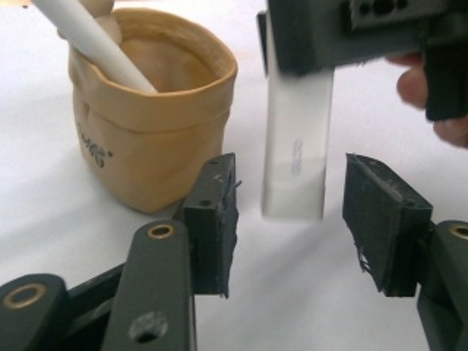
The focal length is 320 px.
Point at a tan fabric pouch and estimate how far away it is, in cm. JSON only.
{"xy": [149, 135], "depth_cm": 13.2}
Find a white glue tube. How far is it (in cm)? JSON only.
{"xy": [95, 50], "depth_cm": 12.2}
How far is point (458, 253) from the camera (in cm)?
6.5
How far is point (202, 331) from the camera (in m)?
0.139
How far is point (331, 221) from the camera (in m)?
0.197
